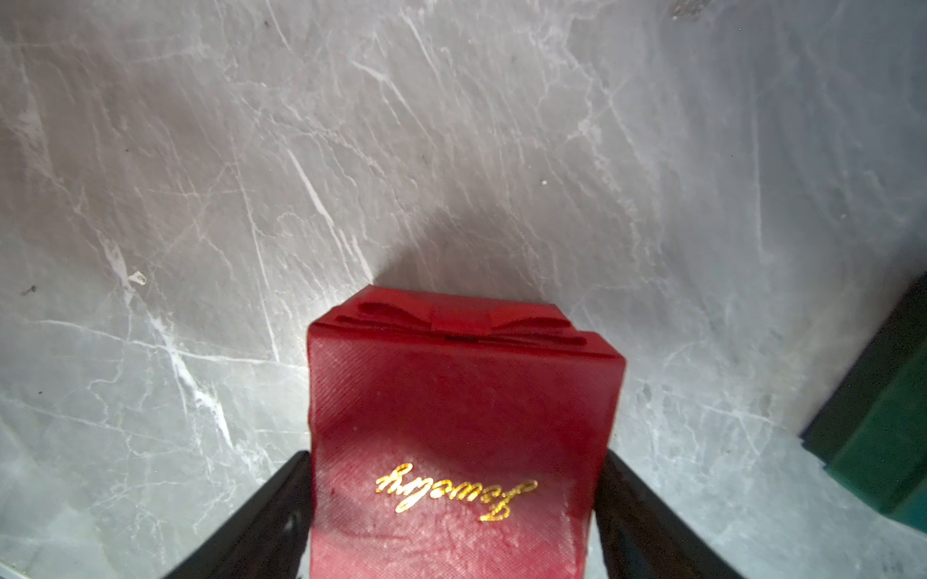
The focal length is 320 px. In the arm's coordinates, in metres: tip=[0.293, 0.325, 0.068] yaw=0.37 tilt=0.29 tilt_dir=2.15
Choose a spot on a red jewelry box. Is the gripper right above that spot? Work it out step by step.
Red jewelry box: pixel (465, 394)
Going straight down, the gripper lands at: (455, 467)
Offset right in the image ≈ 0.002 m
Offset up in the image ≈ 0.025 m
Image right, in the arm's axes = (cos(yaw), sin(yaw)) = (cos(0.37), sin(0.37)) = (0.932, 0.362)
Image up, in the arm's axes = (-sin(yaw), cos(yaw)) = (-0.362, 0.932)
Move = offset right × image right + offset up × image up = 0.002 × (0.932, 0.362) + 0.025 × (-0.362, 0.932) = (-0.007, 0.024) m
Target = tip + move = (0.293, 0.325) + (-0.007, 0.024) = (0.286, 0.349) m
Length of the move = √((-0.007)² + 0.024²) = 0.025 m
Lined up (within 0.02 m)? 0.025 ≥ 0.02, so no
